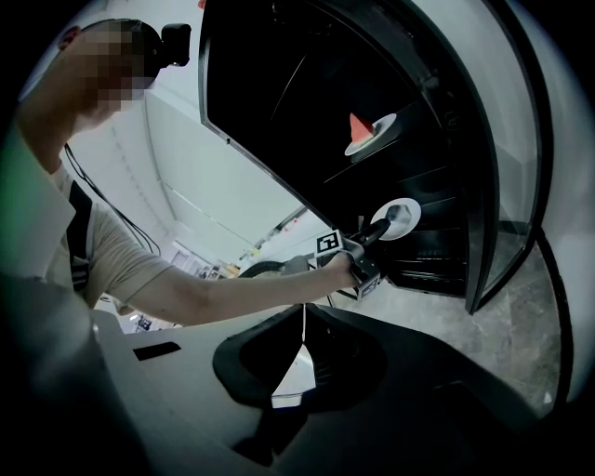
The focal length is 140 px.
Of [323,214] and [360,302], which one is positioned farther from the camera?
[360,302]

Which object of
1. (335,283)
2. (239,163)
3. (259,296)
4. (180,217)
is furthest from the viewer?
(180,217)

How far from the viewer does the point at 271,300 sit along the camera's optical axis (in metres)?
0.218

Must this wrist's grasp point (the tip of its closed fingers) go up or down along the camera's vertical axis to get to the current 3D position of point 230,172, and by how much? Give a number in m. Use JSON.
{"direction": "up", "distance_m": 0.654}

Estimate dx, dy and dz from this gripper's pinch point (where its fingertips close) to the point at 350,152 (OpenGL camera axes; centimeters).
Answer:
(11.4, 24.9, -17.7)

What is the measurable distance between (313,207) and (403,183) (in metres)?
0.357

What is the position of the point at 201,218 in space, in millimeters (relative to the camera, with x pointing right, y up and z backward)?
(-1804, 344, -2134)

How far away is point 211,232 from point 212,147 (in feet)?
6.601

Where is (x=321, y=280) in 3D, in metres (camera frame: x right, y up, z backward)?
(0.032, -0.081, -0.257)

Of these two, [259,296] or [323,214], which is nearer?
[259,296]

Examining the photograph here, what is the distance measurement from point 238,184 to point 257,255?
130.3 cm

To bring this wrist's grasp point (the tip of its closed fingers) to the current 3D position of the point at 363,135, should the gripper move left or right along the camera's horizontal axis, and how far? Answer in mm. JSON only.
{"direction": "right", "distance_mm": 133}

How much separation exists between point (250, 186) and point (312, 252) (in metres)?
0.894

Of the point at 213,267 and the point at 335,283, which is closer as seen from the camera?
the point at 335,283

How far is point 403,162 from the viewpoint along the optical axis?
1.238ft

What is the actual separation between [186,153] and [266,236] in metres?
1.393

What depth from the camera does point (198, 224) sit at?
2.408 metres

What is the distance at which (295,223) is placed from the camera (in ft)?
4.762

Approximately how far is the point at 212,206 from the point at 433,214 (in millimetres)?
2227

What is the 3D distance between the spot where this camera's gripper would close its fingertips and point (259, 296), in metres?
0.133

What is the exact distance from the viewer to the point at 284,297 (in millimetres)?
226

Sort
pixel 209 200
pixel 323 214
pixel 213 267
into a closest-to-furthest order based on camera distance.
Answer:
pixel 323 214
pixel 209 200
pixel 213 267

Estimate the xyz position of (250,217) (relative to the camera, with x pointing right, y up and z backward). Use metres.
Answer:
(-0.655, 0.251, -1.645)

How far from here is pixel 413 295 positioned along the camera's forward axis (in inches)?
21.54

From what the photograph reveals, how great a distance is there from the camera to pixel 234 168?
1.089m

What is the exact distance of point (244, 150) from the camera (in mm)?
312

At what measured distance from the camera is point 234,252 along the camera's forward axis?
294.5cm
